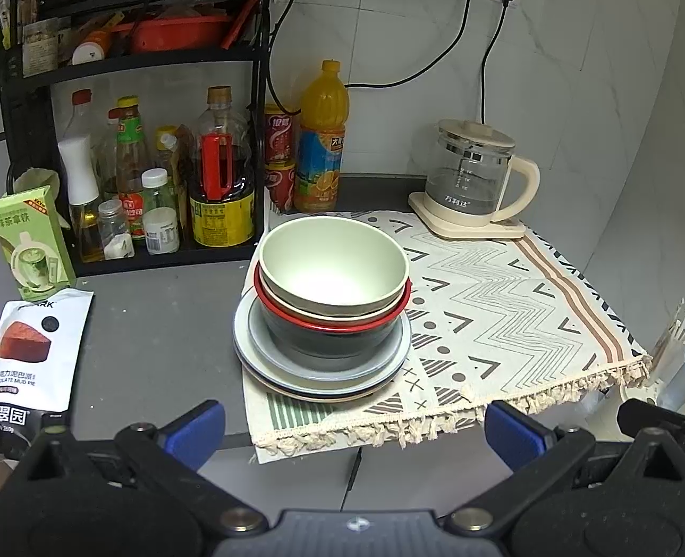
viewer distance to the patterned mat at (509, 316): 57 centimeters
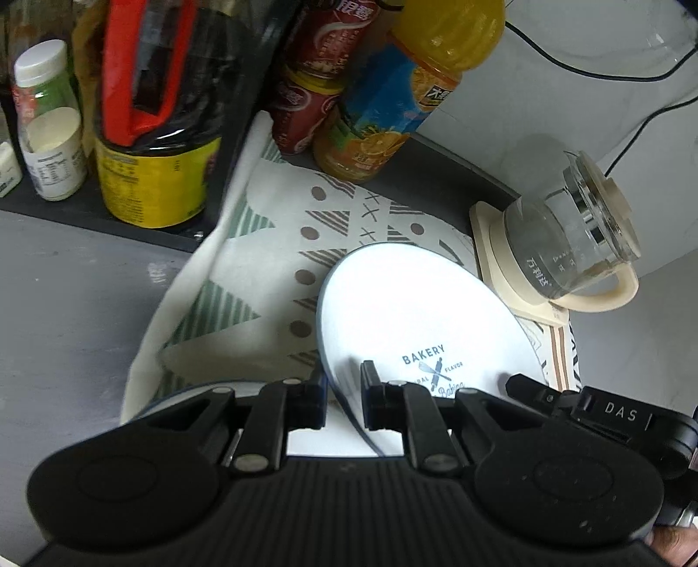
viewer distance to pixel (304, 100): 26 centimeters
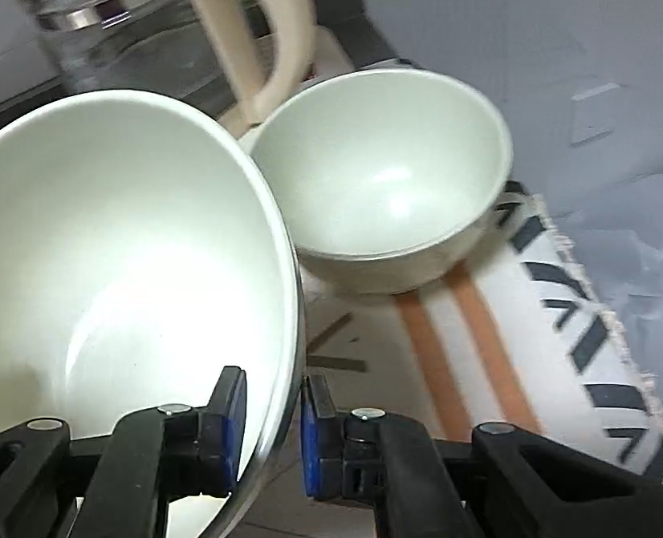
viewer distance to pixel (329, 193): 41 centimeters
